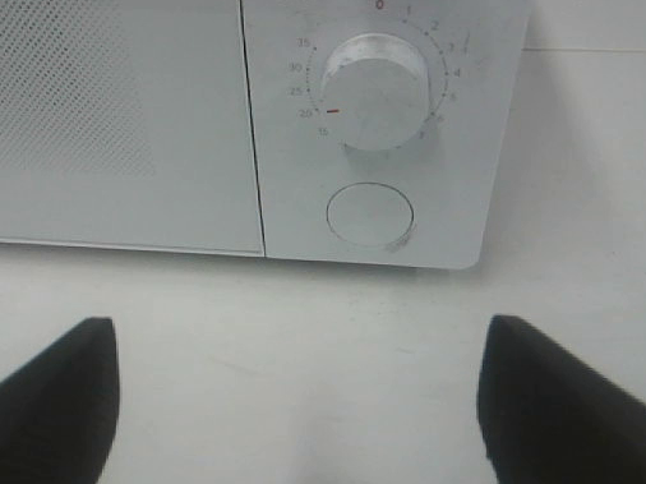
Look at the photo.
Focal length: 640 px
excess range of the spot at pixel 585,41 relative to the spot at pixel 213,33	262 millimetres.
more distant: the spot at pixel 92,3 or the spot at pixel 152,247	The spot at pixel 152,247.
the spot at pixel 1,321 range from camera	290 millimetres.
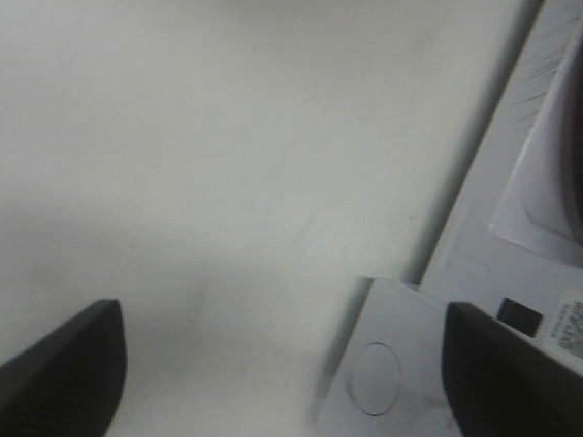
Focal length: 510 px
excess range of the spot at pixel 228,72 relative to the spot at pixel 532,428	149 millimetres.
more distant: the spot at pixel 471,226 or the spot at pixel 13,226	The spot at pixel 471,226.
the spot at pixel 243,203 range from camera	257 millimetres.
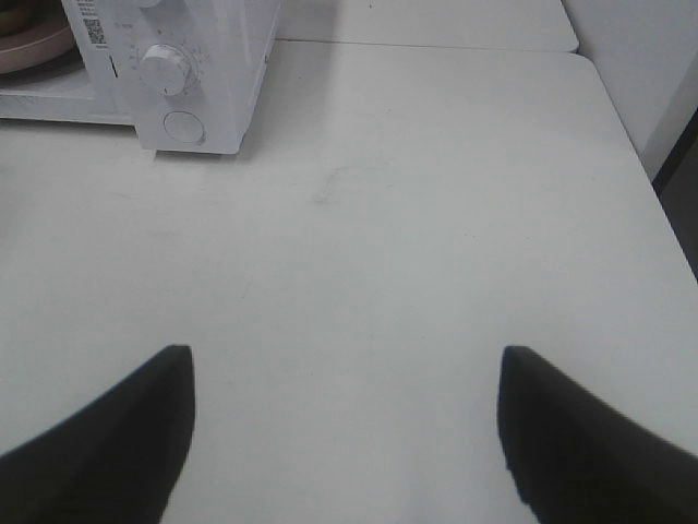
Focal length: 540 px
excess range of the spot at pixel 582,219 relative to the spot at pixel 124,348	99 millimetres.
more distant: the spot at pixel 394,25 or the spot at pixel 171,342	The spot at pixel 394,25.
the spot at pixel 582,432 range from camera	86 millimetres.
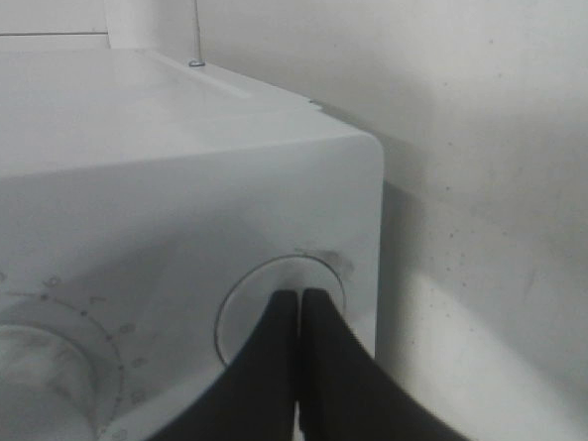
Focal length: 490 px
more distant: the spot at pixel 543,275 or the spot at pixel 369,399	The spot at pixel 543,275.
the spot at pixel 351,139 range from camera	120 millimetres.
